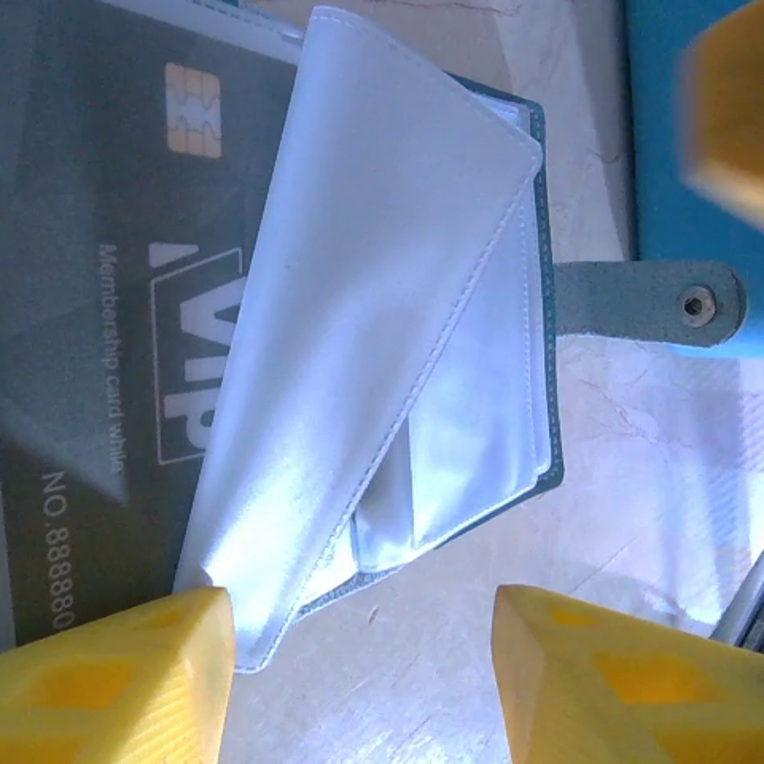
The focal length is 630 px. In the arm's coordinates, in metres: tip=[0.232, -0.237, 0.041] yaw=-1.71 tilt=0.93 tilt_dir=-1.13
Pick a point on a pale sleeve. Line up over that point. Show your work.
Pale sleeve: at (381, 319)
Where the gripper would land: (305, 602)
Error right in the image ≈ 0.003 m
Error up in the image ≈ 0.045 m
Image right, in the arm's axes = (cos(yaw), sin(yaw)) = (cos(-1.71), sin(-1.71)) = (-0.139, -0.990)
Image up, in the arm's axes = (-sin(yaw), cos(yaw)) = (0.990, -0.139)
Move = error right · image right + error up · image up = 0.003 · (-0.139, -0.990) + 0.045 · (0.990, -0.139) = (0.044, -0.009) m
Target = tip + move = (0.232, -0.237) + (0.044, -0.009) = (0.276, -0.246) m
Distance to move = √(0.044² + (-0.009)²) = 0.045 m
Lined up already (within 0.02 m)? 0.045 ≥ 0.02, so no
